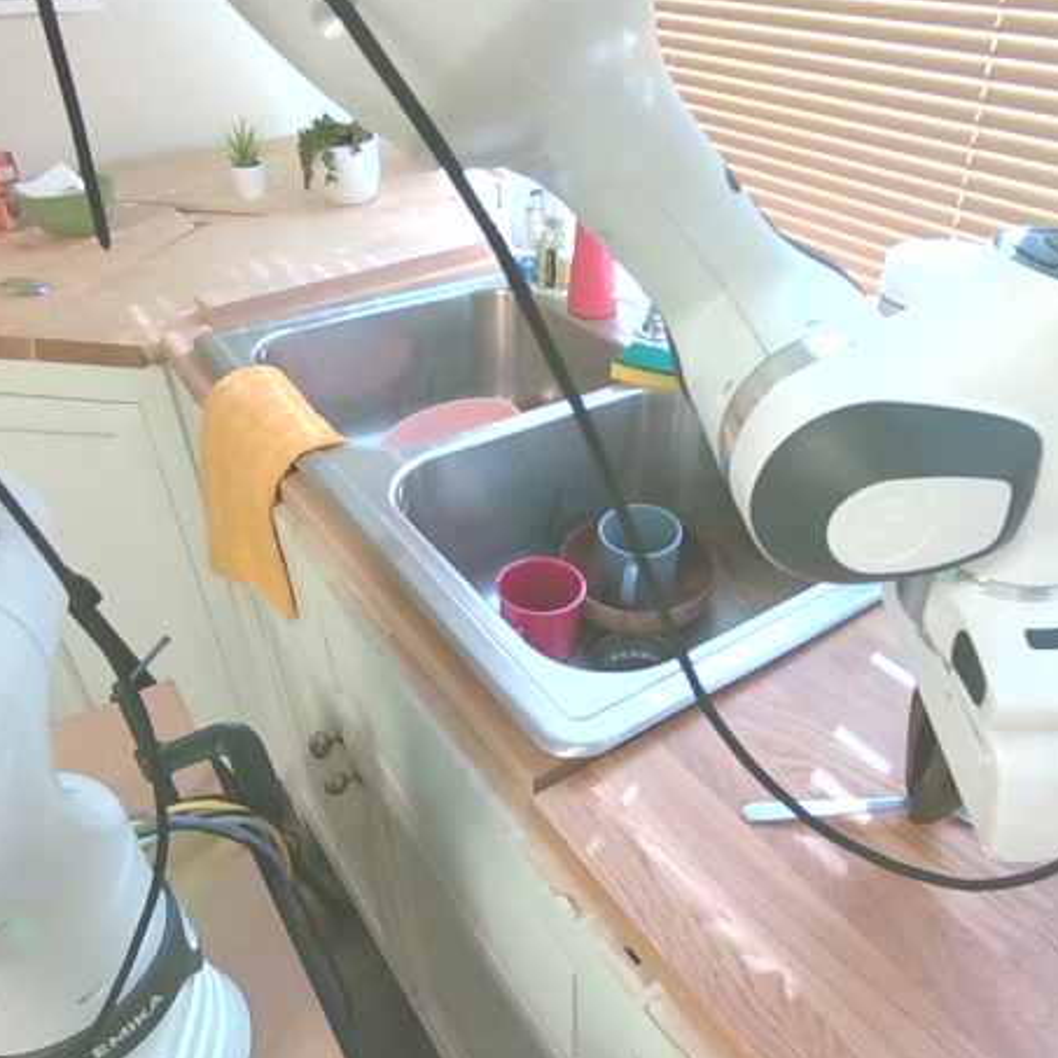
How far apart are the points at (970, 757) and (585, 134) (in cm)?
32.3
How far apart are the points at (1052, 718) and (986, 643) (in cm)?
3.8
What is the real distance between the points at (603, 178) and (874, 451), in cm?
15.1
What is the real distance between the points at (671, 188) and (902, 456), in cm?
14.6
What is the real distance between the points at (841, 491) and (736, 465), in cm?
4.7
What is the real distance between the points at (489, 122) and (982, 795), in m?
0.352
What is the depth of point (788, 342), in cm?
36.8
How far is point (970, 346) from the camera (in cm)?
33.1
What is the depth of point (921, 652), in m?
0.497
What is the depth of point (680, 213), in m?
0.385
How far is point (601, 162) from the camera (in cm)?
35.7
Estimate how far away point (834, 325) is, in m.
0.368
